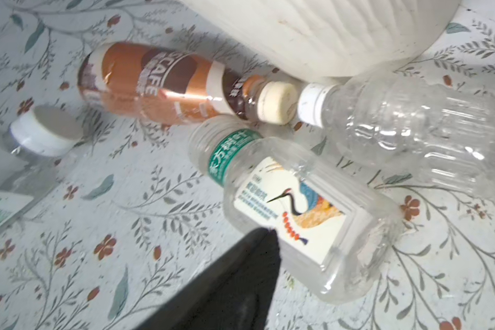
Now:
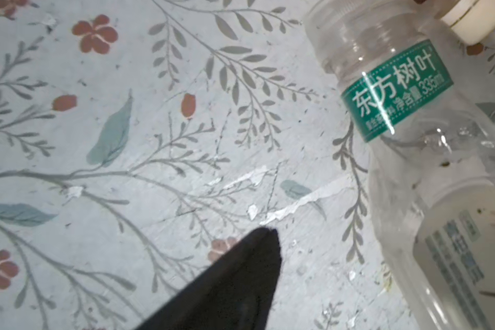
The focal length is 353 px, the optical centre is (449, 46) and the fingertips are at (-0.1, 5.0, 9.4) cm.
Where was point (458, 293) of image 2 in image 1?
[257, 208]
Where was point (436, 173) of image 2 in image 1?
[243, 173]
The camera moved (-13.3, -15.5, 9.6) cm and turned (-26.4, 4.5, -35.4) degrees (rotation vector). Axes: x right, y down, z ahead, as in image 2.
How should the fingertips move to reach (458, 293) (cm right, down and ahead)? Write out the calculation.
Same point in image 1: (257, 208)
Lens distortion: small
Corrected for the turn = (257, 208) rotated by (26.4, -4.5, 35.4) degrees = (214, -102)
Parallax in y = -102 − 293 = -395 px
Pixels from centre = -102 − 46 = -148 px
Depth = (focal length × move down − pixels from centre × move ahead) ÷ parallax = (353 × (-15.5) − (-148) × 9.6) ÷ (-395) = (-5471.5 − (-1420.8)) ÷ (-395) = -4050.7 ÷ (-395) = 10.3 cm
Right of the camera ≈ 0.3 cm
Down from the camera ≈ 6.8 cm
From the fingertips = (right, down, depth) − fingertips = (0.3, 6.8, 10.3) − (-0.1, 5.0, 9.4) = (0.4, 1.8, 0.9) cm
Would closing now pinch that exact spot? no
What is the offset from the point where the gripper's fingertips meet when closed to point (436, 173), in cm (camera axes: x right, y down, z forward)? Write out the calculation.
Same point in image 1: (243, 173)
Lens distortion: small
Corrected for the turn = (243, 173) rotated by (26.4, -4.5, 35.4) degrees = (211, -145)
Parallax in y = -145 − 173 = -318 px
Pixels from centre = -145 − 46 = -191 px
Depth = (focal length × move down − pixels from centre × move ahead) ÷ parallax = (353 × (-15.5) − (-191) × 9.6) ÷ (-318) = (-5471.5 − (-1833.6)) ÷ (-318) = -3637.9 ÷ (-318) = 11.4 cm
Right of the camera ≈ -0.4 cm
Down from the camera ≈ 3.8 cm
From the fingertips = (right, down, depth) − fingertips = (-0.4, 3.8, 11.4) − (-0.1, 5.0, 9.4) = (-0.3, -1.2, 2.0) cm
Would closing now pinch that exact spot? no
